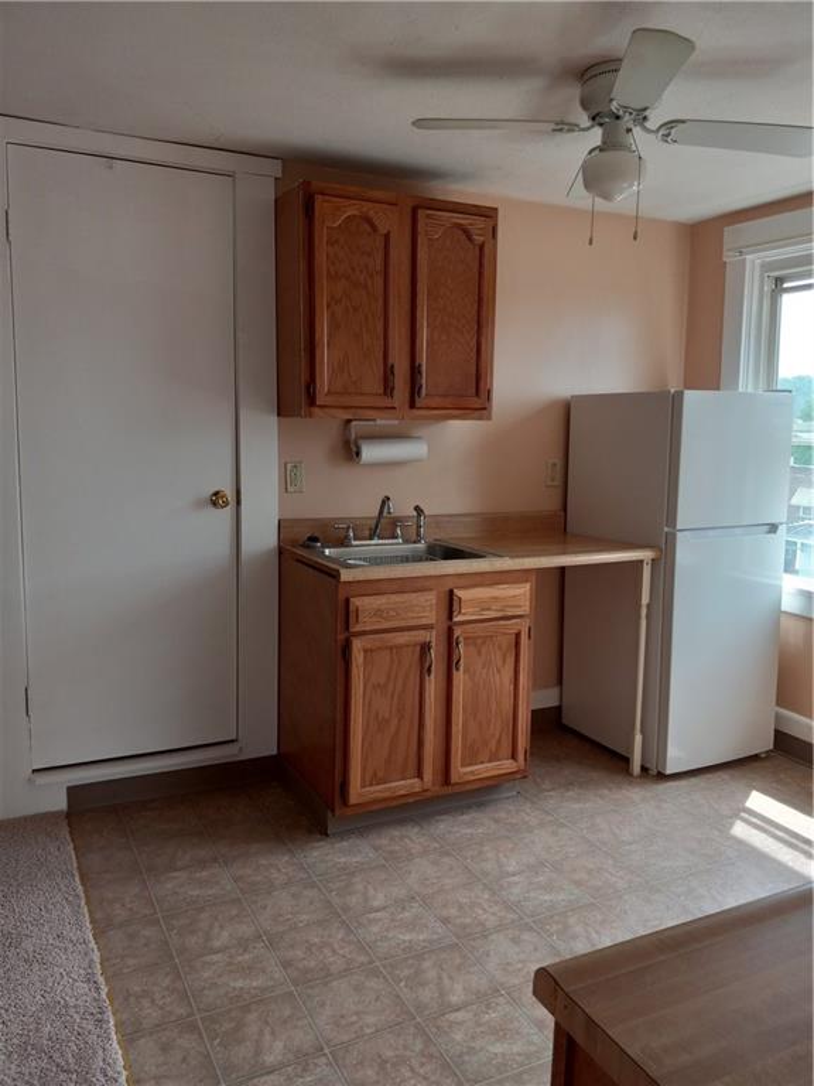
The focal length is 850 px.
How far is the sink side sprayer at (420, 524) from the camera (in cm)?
335.5
